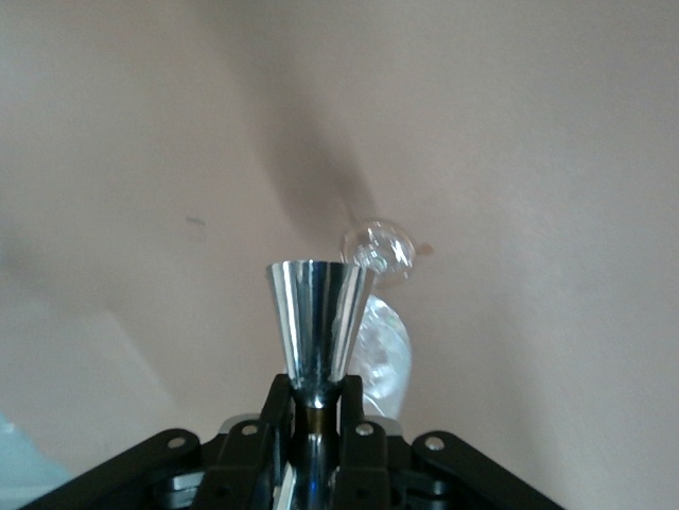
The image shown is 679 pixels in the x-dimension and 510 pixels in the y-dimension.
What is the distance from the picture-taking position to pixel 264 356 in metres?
0.479

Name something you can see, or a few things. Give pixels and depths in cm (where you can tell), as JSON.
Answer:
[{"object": "silver metal measuring cup", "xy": [317, 325], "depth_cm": 14.3}, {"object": "glass", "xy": [381, 350]}]

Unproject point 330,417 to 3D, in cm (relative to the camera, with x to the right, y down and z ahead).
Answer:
(-0.4, 5.4, 14.2)

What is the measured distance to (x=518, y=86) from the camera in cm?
29.6

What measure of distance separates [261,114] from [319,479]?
0.292 m

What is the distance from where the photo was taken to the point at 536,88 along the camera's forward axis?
29.5 centimetres

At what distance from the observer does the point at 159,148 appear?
1.239 ft

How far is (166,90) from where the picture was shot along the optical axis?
35.0 cm

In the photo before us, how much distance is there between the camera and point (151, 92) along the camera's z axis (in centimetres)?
35.4

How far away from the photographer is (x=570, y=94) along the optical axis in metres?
0.292

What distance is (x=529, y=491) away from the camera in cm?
9.2

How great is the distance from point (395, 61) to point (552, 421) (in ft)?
1.298

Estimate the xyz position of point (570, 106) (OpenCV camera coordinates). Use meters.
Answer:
(0.165, -0.111, 0.296)

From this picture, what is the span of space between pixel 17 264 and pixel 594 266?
619mm

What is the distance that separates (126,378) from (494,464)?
567mm

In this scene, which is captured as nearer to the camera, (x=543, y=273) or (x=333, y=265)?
(x=333, y=265)

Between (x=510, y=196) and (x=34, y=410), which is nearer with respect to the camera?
(x=510, y=196)

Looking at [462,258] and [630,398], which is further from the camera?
[630,398]
